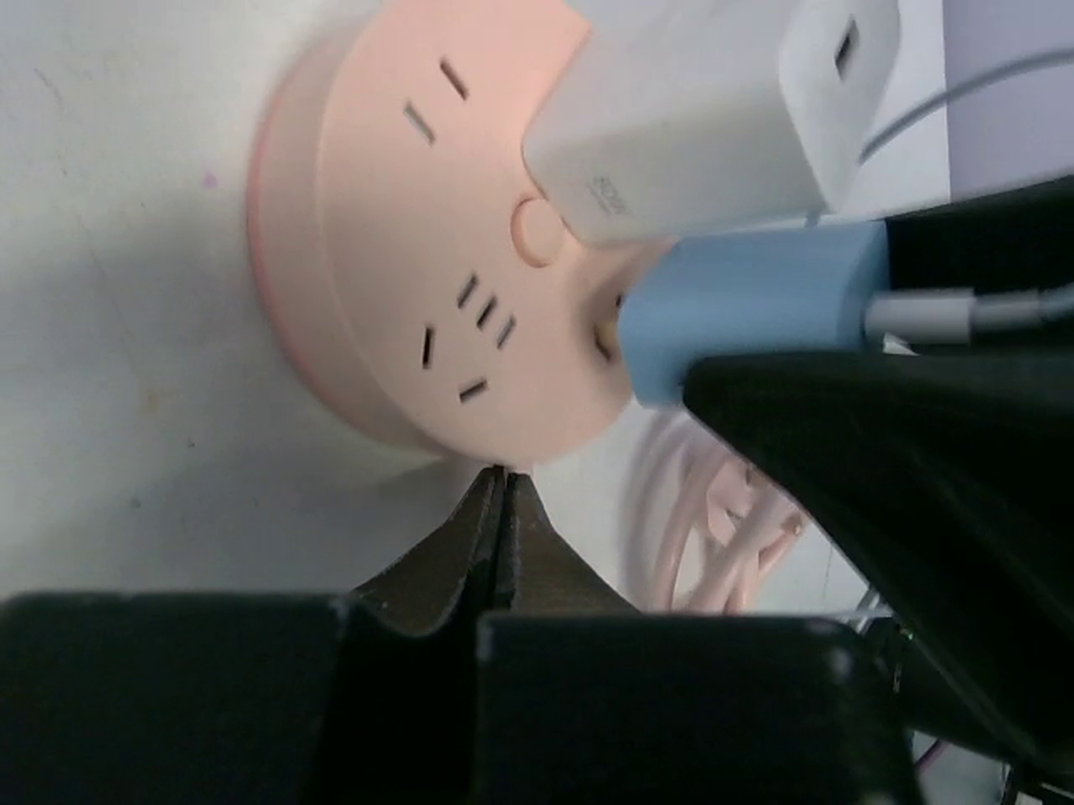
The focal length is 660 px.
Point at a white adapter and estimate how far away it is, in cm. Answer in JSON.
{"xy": [707, 113], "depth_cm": 10.6}
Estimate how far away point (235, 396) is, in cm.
12.6
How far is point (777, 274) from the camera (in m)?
0.119
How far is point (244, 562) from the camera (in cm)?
13.0
